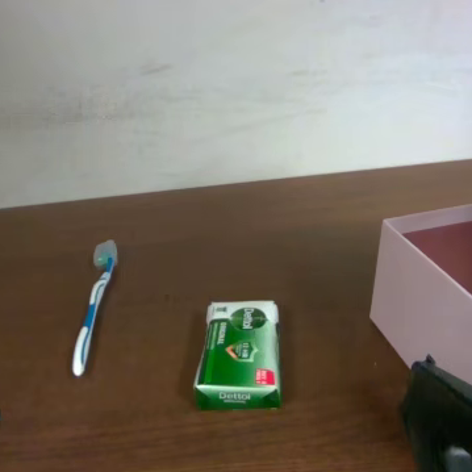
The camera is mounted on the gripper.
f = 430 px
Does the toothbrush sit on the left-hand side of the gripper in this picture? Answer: yep
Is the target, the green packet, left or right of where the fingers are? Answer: right
